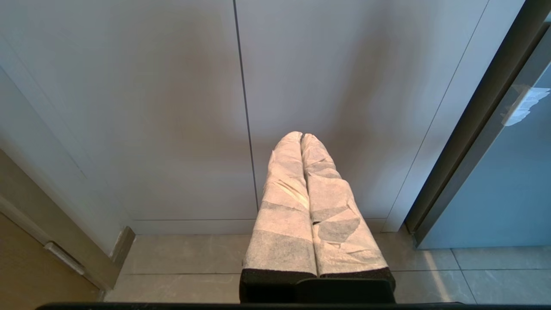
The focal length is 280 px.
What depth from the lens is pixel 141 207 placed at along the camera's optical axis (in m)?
0.961

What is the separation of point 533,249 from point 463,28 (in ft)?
3.099

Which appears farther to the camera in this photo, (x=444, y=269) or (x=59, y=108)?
(x=444, y=269)

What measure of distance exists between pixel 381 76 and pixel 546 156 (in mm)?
464

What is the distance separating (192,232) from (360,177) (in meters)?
0.672

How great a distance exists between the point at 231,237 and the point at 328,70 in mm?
755

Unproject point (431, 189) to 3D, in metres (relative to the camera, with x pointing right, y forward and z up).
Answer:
(0.496, 0.883, -0.097)

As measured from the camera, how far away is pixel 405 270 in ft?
3.222

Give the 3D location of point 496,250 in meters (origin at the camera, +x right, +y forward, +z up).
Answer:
(0.808, 1.013, -0.334)

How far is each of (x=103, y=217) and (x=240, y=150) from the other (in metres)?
0.546

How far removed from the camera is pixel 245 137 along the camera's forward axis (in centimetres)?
73.1

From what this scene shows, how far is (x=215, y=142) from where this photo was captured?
745 mm

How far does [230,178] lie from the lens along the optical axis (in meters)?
0.854

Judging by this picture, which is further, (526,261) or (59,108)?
(526,261)

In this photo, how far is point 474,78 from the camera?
0.613 m

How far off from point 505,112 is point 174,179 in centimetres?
85.8

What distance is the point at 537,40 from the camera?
530 mm

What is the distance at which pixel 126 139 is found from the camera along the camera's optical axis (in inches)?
28.79

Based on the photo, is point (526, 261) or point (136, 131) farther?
point (526, 261)

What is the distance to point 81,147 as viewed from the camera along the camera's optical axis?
0.746 metres

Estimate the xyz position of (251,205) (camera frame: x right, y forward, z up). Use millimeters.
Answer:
(-84, 958, -159)
